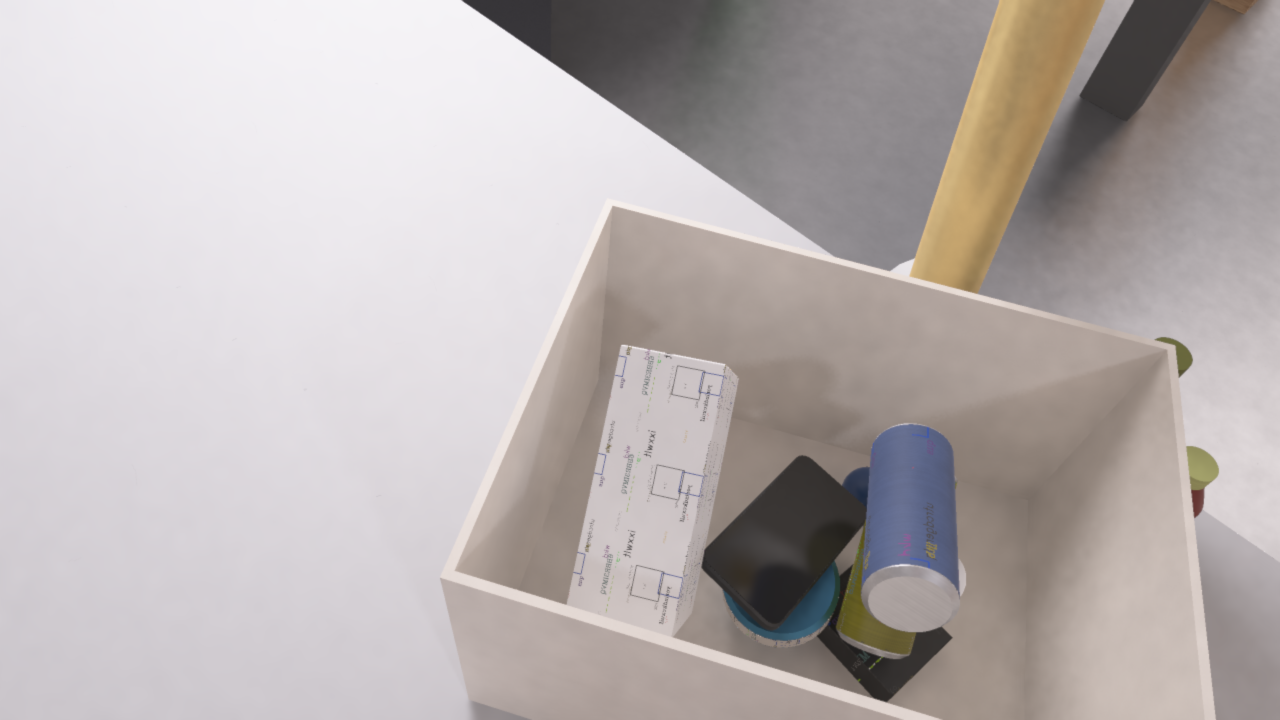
depth order the point at (893, 6) vs the can located at (911, 530) - farther: The point at (893, 6)
camera depth of the point at (583, 57): 217cm
nearer item, the phone located at (784, 541) vs the box located at (653, 489): The box
the point at (661, 678) camera depth: 50cm
straight-line distance the point at (893, 6) to the can located at (911, 530): 224cm
